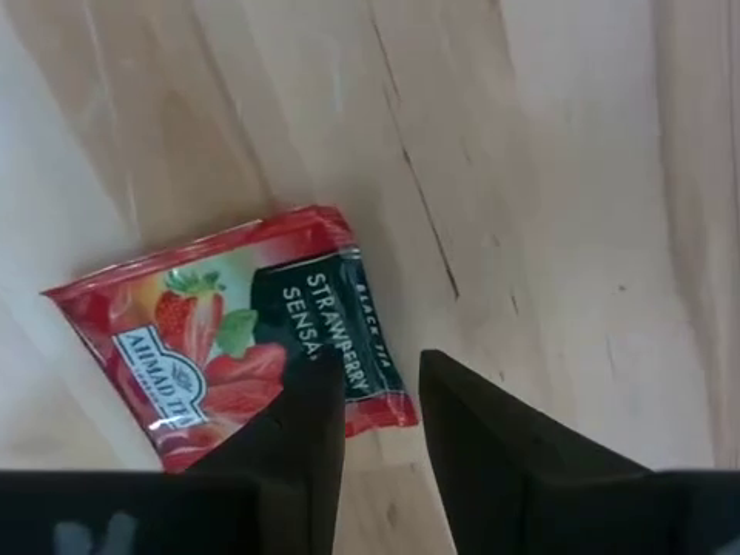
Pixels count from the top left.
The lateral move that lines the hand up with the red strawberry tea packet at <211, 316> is 4.0cm left.
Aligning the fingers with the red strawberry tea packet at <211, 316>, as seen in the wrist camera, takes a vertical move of 0.6cm up.
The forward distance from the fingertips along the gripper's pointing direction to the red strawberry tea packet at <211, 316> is 1.3cm.
